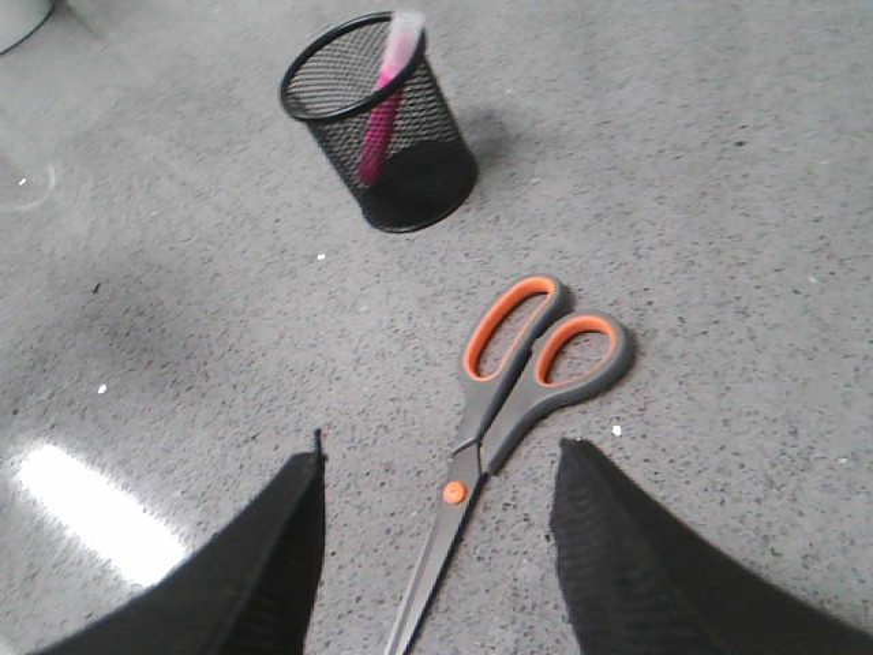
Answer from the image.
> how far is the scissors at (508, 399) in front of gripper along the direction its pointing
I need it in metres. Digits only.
0.18
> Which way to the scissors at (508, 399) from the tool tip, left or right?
right
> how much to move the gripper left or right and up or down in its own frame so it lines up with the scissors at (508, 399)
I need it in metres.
right: 0.03, then down: 0.08
